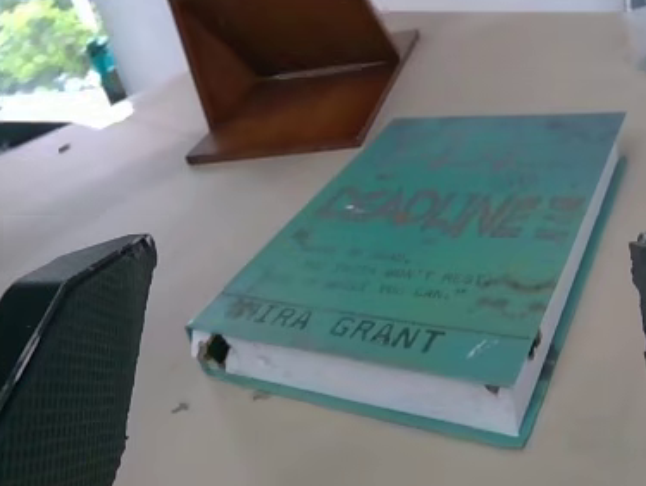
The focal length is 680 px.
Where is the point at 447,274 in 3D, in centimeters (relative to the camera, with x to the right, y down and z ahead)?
(5.7, 1.4, 31.5)

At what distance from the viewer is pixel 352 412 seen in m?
0.301

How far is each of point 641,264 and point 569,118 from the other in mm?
346

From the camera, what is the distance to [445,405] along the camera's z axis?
27.2cm

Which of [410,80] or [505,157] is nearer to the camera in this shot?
[505,157]

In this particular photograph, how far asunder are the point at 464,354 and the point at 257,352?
0.322ft

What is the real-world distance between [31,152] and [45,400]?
78.1 centimetres

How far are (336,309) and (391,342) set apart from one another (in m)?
0.039

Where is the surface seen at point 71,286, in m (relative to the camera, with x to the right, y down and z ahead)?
(-0.028, 0.005, 0.076)

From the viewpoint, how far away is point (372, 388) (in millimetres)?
289

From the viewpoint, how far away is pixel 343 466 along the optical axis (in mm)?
278

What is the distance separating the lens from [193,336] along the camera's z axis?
33.4 cm

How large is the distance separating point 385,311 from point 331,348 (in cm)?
3.1

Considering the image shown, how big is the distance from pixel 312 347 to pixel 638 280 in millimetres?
206

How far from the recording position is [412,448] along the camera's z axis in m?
0.276

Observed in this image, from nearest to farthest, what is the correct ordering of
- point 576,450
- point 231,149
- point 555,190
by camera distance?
point 576,450 < point 555,190 < point 231,149

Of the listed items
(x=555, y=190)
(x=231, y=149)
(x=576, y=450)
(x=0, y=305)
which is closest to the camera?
(x=0, y=305)

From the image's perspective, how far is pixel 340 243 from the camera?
0.364 metres

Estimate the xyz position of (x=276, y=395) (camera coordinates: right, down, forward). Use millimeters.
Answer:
(-21, 71, 324)

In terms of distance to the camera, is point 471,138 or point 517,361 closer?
point 517,361

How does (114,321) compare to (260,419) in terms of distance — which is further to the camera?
(260,419)

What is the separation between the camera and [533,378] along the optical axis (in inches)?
10.84

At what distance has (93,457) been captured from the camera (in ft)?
0.257
